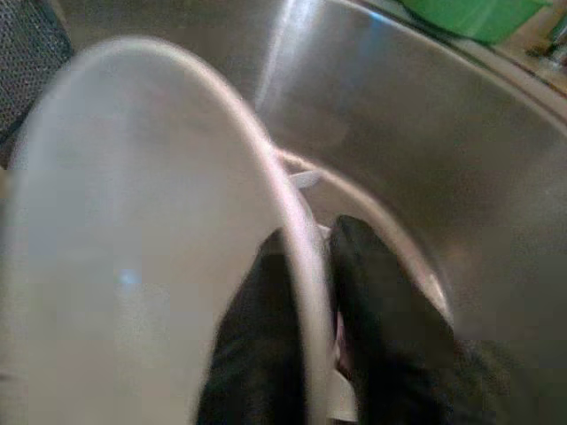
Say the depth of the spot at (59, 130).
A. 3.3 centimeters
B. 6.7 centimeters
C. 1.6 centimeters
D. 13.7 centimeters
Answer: D
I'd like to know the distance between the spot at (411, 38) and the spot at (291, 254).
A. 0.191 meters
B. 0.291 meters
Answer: B
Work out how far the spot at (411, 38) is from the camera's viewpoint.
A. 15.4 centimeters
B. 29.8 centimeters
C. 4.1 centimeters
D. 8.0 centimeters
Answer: B
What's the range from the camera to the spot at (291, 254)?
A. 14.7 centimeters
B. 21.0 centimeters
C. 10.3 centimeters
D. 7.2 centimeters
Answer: D
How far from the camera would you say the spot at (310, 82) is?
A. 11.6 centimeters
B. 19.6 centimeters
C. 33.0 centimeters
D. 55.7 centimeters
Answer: C
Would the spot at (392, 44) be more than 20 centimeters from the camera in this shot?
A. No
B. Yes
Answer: B
